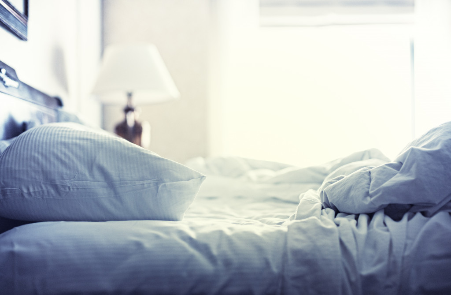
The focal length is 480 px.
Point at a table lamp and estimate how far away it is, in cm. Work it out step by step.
Pixel: (134, 84)
Edge pixels: (133, 44), (134, 143)
Size in the image = sqrt((134 - 133)**2 + (143 - 44)**2) = 99 px
Physical size ~ 42.3 cm
Distance = focal length * physical size / size in the image = 480 * 42.3 / 99 = 205.1 cm
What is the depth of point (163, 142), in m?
2.658
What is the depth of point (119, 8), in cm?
264.8
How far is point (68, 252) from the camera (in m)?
1.080
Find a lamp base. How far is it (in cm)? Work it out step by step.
Pixel: (130, 127)
Edge pixels: (129, 100), (135, 144)
Size in the image = sqrt((135 - 129)**2 + (144 - 100)**2) = 44 px
Physical size ~ 19.8 cm
Distance = focal length * physical size / size in the image = 480 * 19.8 / 44 = 216.0 cm
